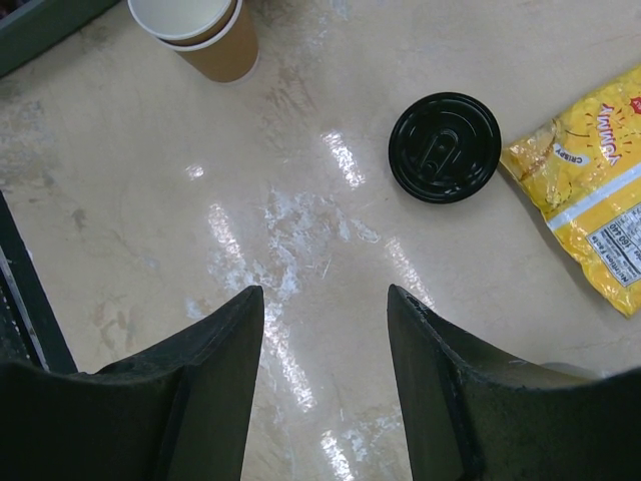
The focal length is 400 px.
Quick check: width of the black lid?
(1) 8.9 centimetres (2) 2.3 centimetres (3) 1.2 centimetres (4) 4.6 centimetres
1
